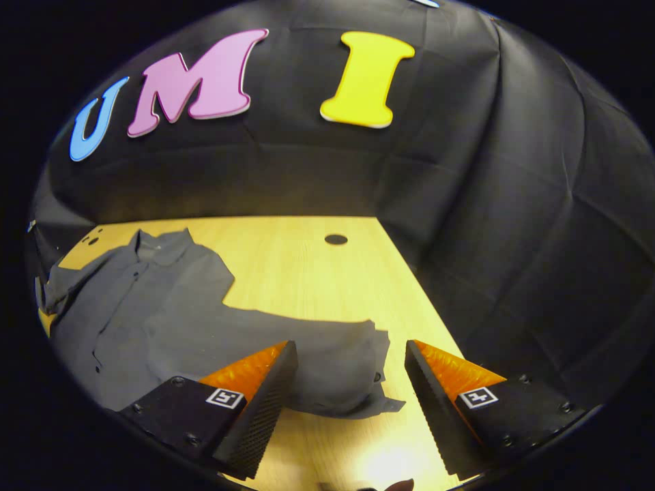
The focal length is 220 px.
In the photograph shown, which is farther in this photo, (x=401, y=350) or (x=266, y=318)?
(x=266, y=318)

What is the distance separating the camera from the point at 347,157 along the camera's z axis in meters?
0.475

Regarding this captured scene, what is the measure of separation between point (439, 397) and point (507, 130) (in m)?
0.612

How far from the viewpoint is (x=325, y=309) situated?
0.304 m

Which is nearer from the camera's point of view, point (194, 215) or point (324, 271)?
point (324, 271)

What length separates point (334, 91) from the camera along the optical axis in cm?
35.0

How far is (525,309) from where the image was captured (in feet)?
1.033

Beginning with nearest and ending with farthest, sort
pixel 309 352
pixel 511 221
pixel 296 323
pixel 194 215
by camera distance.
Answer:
pixel 309 352 < pixel 296 323 < pixel 511 221 < pixel 194 215

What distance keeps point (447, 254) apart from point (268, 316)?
0.472m

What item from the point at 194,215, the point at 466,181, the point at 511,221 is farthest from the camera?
the point at 194,215

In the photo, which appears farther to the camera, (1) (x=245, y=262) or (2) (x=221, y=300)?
(1) (x=245, y=262)

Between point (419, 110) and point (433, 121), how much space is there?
49mm

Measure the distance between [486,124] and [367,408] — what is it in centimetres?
70.2

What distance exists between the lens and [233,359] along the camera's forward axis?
21.4cm

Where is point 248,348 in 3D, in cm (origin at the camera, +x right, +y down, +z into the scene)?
(-10.2, 14.4, 23.2)

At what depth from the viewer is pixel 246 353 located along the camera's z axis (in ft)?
0.739

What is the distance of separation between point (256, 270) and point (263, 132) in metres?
0.331

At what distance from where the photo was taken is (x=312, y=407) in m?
0.160

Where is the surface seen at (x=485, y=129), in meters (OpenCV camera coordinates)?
(0.400, -0.355, 0.381)

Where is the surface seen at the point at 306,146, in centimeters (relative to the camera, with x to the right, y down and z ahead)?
(-5.1, -25.2, 44.5)

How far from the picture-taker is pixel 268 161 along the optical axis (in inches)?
18.23

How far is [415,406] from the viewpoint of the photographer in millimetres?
160

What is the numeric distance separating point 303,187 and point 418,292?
38.3cm
